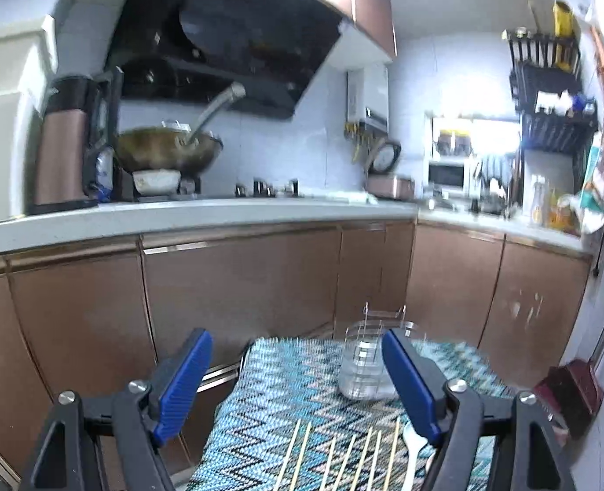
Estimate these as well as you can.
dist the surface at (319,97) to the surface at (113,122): 131 centimeters
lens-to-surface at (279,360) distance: 56 centimeters
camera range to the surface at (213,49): 64 centimeters
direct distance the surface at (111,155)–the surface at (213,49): 44 centimeters
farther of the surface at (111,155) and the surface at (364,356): The surface at (111,155)
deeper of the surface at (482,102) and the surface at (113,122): The surface at (482,102)
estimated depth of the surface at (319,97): 140 centimeters
